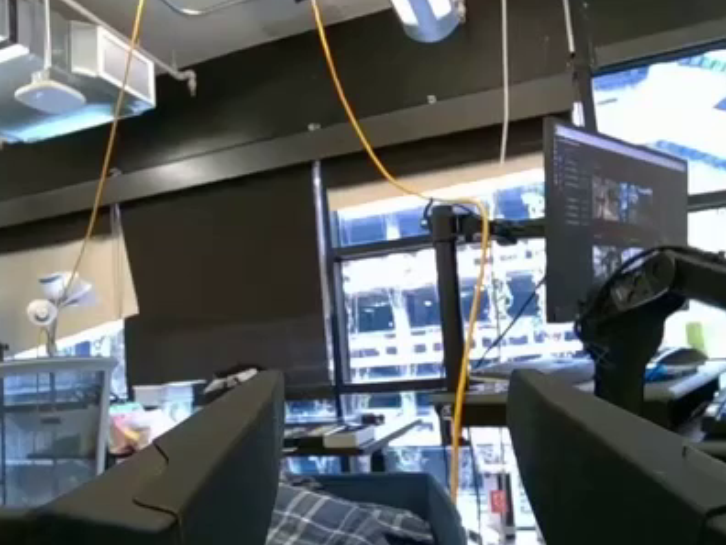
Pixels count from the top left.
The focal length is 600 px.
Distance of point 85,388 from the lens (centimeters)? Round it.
Estimated at 134 cm.
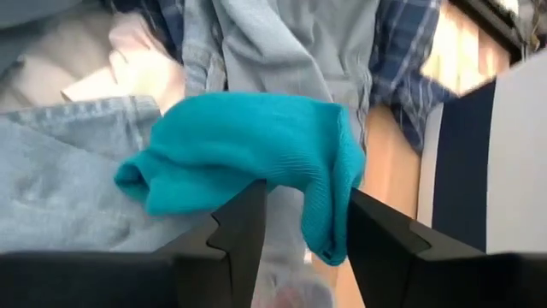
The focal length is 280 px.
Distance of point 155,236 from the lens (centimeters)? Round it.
Estimated at 15 cm.
